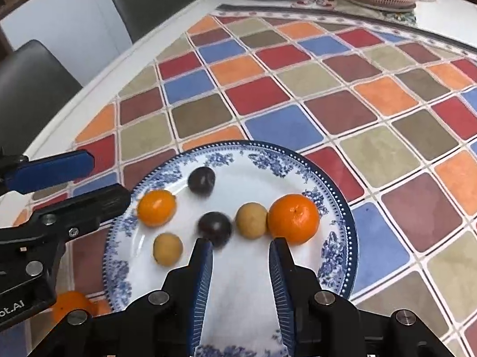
Would you mind estimating how wide the tan round fruit at pixel [252, 214] is? 2.5 cm
